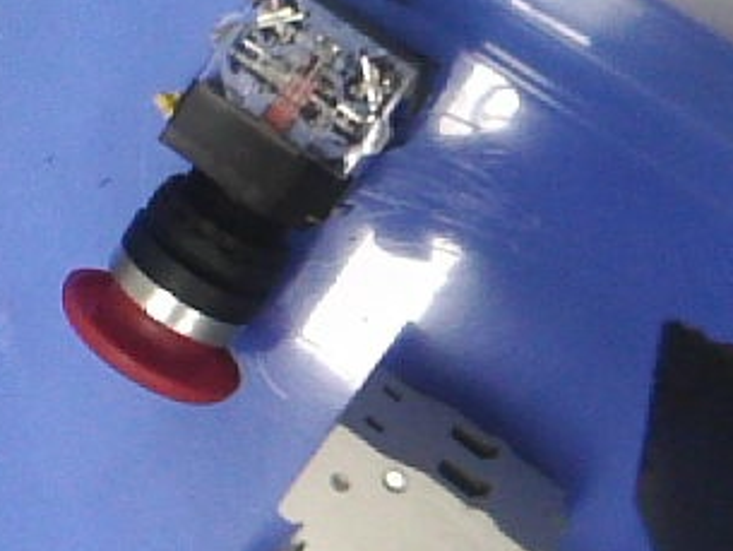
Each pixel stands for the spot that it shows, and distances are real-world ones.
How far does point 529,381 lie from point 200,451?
0.232 ft

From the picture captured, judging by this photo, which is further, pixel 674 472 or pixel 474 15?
pixel 474 15

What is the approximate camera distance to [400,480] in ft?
0.68

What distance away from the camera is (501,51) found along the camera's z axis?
22.1cm

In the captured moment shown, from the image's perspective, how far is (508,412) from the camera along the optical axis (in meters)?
0.24

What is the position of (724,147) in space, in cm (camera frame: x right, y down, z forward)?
(5.7, -2.1, 19.4)

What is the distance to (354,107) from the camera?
0.20 meters

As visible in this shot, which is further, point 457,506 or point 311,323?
point 311,323

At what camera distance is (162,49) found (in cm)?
23.9

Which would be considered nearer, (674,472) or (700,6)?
(674,472)

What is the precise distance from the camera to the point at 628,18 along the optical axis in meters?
0.19

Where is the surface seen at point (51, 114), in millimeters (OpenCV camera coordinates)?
(-68, -34, 247)

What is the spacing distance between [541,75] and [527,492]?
3.00 inches

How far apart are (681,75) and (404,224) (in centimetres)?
6.5

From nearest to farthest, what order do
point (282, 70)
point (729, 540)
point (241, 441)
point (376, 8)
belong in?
point (729, 540) < point (282, 70) < point (376, 8) < point (241, 441)

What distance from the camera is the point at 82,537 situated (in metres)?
0.26

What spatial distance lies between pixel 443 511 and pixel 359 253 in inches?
2.23

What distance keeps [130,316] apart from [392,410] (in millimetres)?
51

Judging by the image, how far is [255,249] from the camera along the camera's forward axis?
0.21m

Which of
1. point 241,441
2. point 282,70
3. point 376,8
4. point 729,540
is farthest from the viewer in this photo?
point 241,441

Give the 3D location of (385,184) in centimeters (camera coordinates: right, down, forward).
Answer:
(0.4, -1.8, 23.5)

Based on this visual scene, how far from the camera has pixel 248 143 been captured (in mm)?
206

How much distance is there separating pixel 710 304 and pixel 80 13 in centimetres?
13.7
